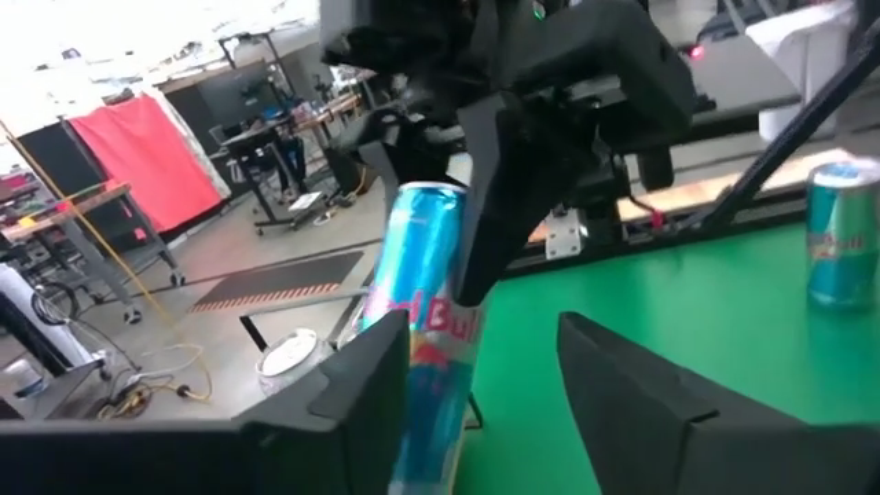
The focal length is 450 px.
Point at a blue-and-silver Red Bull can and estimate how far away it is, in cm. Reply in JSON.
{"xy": [844, 180], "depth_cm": 36.6}
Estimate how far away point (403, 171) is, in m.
0.230
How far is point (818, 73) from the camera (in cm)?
230.1
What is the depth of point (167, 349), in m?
2.852
